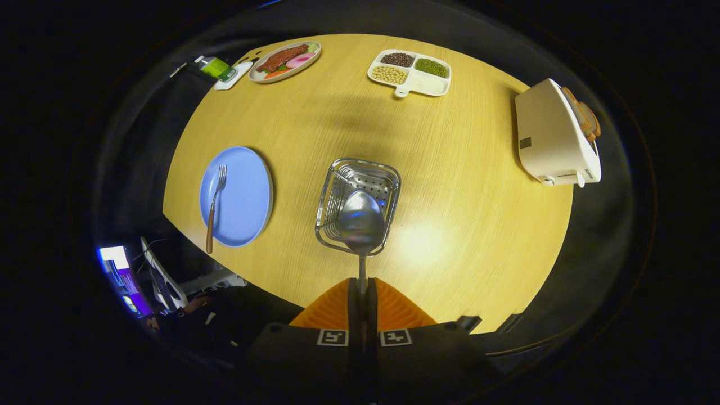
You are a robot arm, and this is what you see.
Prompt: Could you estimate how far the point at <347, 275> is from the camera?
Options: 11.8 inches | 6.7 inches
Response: 11.8 inches

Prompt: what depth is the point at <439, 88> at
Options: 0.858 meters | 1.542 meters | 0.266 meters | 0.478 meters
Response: 0.266 meters

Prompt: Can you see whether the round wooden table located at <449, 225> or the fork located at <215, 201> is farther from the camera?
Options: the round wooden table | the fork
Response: the fork

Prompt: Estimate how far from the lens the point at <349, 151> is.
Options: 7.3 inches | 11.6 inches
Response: 11.6 inches

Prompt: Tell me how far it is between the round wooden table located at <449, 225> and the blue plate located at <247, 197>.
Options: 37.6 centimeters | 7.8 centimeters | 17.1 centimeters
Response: 37.6 centimeters

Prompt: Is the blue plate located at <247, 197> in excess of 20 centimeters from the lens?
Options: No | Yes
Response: Yes

